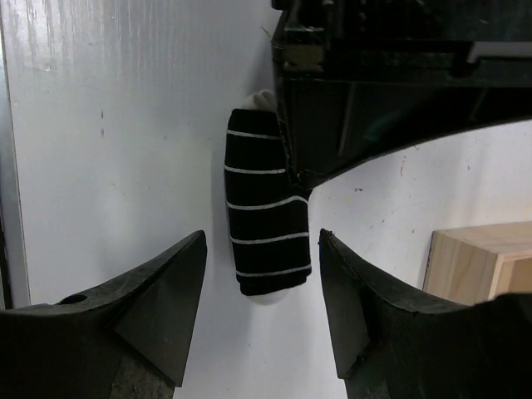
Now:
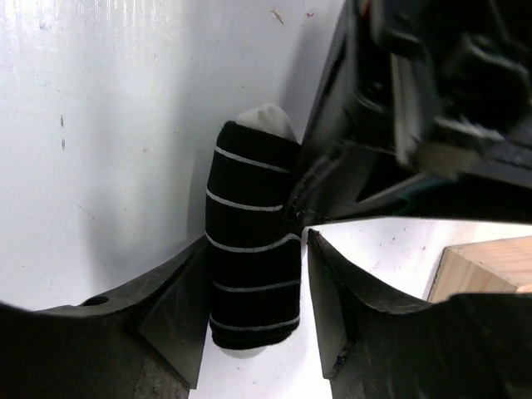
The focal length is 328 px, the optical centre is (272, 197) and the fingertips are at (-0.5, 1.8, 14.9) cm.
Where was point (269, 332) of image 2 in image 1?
[285, 276]
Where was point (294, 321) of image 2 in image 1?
[306, 267]
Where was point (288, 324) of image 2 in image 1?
[300, 270]
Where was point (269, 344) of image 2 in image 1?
[286, 288]
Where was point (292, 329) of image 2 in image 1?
[304, 275]
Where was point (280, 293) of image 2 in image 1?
[291, 242]
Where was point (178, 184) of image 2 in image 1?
[194, 166]
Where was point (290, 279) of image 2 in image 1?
[299, 231]
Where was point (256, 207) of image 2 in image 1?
[263, 171]
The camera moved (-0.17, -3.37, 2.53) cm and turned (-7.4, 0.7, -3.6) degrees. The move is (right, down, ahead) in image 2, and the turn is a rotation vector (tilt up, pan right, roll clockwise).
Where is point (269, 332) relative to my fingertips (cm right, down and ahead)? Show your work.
Match in image 1: (285, 276)
Lens distortion: small
Corrected for the turn = (285, 276) rotated by (7.4, -0.7, 3.6) degrees = (277, 233)
Disparity in y = 233 - 332 = -99 px
Pixels from centre = 233 - 197 = 36 px
Depth = (focal length * move down - pixels from centre * move ahead) / disparity = (328 * (-3.37) - 36 * 2.53) / (-99) = (-1105.36 - 91.08) / (-99) = -1196.44 / (-99) = 12.1 cm
Right of the camera = (x - centre x) * depth / focal length = (269 - 272) * 12.1 / 328 = -0.1 cm
Down from the camera = (y - centre y) * depth / focal length = (332 - 197) * 12.1 / 328 = 5.0 cm
Offset = (right, down, depth) - fingertips = (-0.1, 5.0, 12.1) - (-0.5, 1.8, 14.9) = (0.4, 3.2, -2.8) cm
Between the fingers? maybe
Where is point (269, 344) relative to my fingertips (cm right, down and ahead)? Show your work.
Match in image 1: (286, 288)
Lens distortion: small
Corrected for the turn = (286, 288) rotated by (7.4, -0.7, 3.6) degrees = (277, 244)
Disparity in y = 244 - 344 = -100 px
Pixels from centre = 244 - 197 = 47 px
Depth = (focal length * move down - pixels from centre * move ahead) / disparity = (328 * (-3.37) - 47 * 2.53) / (-100) = (-1105.36 - 118.91) / (-100) = -1224.27 / (-100) = 12.2 cm
Right of the camera = (x - centre x) * depth / focal length = (269 - 272) * 12.2 / 328 = -0.1 cm
Down from the camera = (y - centre y) * depth / focal length = (344 - 197) * 12.2 / 328 = 5.5 cm
Offset = (right, down, depth) - fingertips = (-0.1, 5.5, 12.2) - (-0.5, 1.8, 14.9) = (0.4, 3.7, -2.7) cm
Between the fingers? maybe
